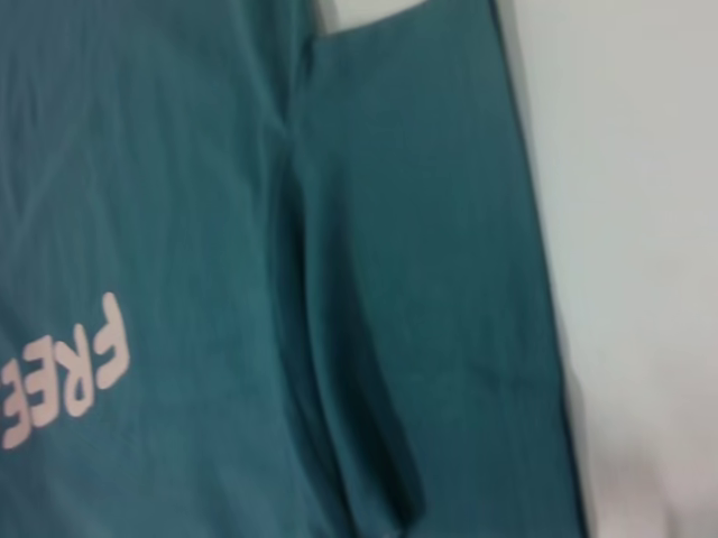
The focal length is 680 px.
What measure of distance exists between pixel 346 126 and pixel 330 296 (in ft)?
0.223

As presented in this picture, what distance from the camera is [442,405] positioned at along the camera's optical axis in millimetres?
235

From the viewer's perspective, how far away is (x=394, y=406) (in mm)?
247

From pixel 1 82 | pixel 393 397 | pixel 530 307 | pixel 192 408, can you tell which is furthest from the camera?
pixel 1 82

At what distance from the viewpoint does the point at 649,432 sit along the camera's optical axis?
0.192 m

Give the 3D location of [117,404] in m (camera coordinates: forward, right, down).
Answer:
(0.360, -0.131, 0.069)

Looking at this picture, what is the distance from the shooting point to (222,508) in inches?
11.40

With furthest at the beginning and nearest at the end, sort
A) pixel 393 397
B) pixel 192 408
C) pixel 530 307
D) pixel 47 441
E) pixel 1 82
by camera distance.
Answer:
1. pixel 1 82
2. pixel 47 441
3. pixel 192 408
4. pixel 393 397
5. pixel 530 307

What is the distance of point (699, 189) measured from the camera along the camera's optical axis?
18.8cm

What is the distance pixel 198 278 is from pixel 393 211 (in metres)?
0.114

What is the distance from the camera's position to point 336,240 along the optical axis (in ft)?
0.882

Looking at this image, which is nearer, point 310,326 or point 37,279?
point 310,326

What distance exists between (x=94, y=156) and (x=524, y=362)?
0.937 ft

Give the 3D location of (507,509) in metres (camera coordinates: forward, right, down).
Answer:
(0.218, 0.045, 0.076)

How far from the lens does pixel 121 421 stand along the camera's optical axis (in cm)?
35.6

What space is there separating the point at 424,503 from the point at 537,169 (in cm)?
12.0

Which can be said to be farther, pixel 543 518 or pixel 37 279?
pixel 37 279

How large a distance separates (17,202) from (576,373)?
1.276ft

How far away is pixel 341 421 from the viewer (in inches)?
10.15

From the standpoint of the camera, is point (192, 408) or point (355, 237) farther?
point (192, 408)

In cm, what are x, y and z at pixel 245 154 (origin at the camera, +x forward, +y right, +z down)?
(30.4, -5.4, -5.3)

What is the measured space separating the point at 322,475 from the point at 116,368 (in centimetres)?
15.7

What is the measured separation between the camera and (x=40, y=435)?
41.0 centimetres
